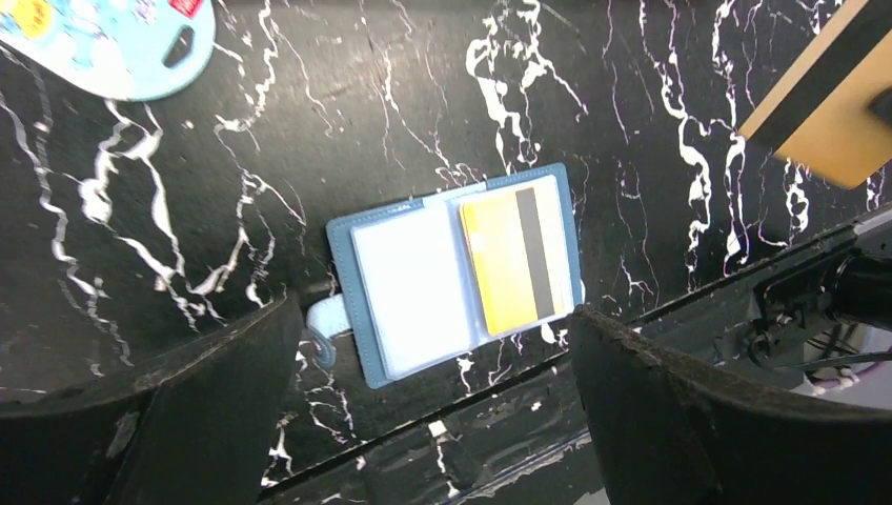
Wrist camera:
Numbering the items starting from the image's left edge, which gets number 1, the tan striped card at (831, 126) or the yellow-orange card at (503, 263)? The yellow-orange card
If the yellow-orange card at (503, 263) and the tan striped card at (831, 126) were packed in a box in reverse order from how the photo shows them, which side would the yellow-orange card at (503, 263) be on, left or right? Right
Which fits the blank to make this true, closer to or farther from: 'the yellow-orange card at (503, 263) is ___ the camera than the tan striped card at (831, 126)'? Farther from
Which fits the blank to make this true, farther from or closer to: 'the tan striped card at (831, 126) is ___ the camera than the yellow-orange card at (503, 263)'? Closer to
